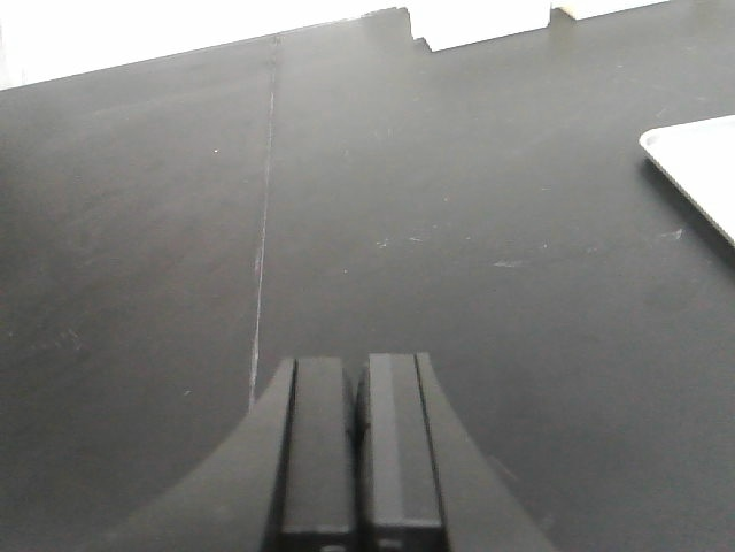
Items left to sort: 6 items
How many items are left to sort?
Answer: 6 items
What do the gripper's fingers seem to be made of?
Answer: Dark plastic or rubber
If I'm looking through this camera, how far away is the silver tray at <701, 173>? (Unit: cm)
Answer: 35.6 cm
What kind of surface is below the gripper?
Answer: A dark, scuffed, flat tabletop
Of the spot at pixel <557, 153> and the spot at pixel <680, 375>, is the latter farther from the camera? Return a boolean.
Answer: false
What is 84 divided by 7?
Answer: 12
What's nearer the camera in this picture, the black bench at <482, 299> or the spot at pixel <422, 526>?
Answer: the spot at pixel <422, 526>
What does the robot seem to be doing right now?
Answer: The gripper is over a mostly clear surface holding nothing, so no particular task is clear.
